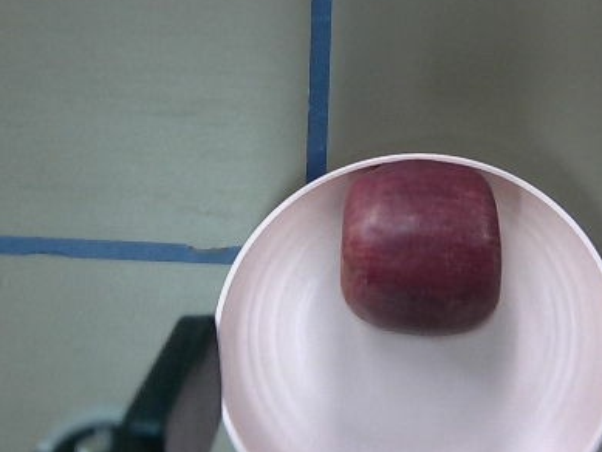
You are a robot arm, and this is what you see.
### How must the apple at column 420, row 217 translate in the camera frame (left/right, up/down, forward/back) to arrive where the plate at column 372, row 429 is?
0.021 m to the left, 0.118 m down, 0.089 m forward.

### Would the robot find the apple narrow enough for its fingers, which open to 0.1 m? (yes/no)
Yes.

